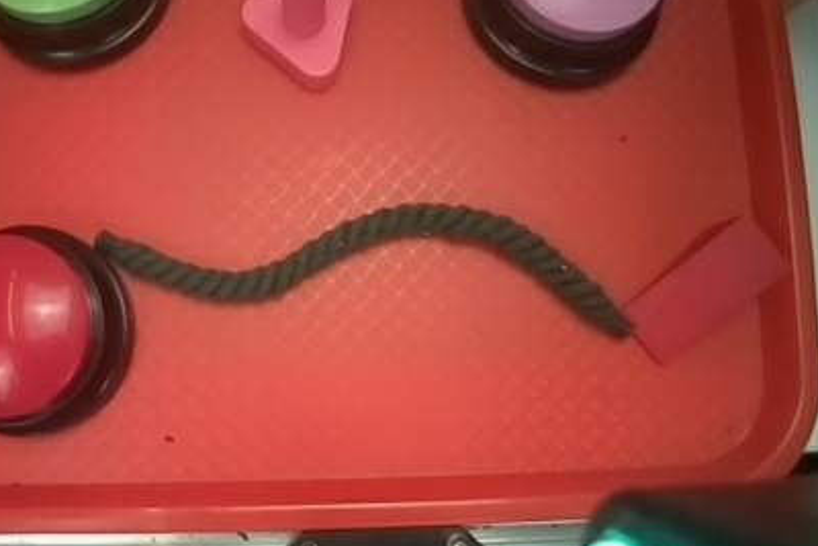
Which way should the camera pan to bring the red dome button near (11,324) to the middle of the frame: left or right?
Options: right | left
left
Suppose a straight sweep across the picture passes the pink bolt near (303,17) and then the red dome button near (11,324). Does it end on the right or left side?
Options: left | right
left
